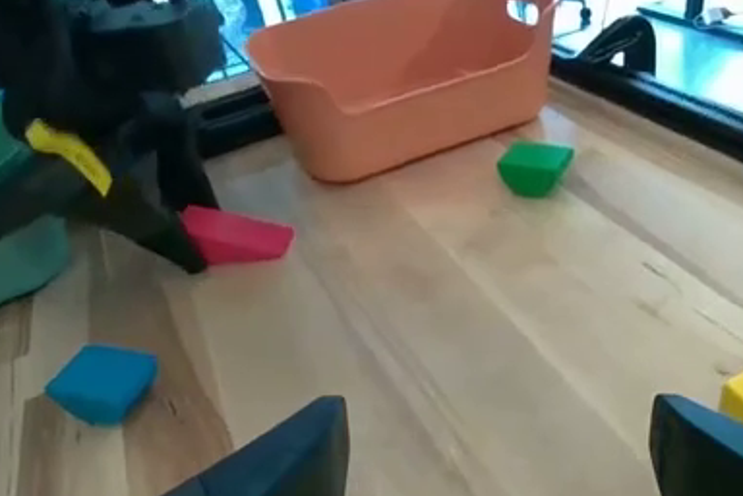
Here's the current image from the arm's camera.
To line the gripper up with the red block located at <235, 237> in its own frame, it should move 13.4 centimetres left and 3.1 centimetres down.
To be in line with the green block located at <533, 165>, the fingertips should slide 3.8 centimetres right.
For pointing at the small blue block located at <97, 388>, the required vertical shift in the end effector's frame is down.
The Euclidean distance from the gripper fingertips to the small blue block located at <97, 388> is 22.9 centimetres.
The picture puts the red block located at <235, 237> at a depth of 36.4 centimetres.
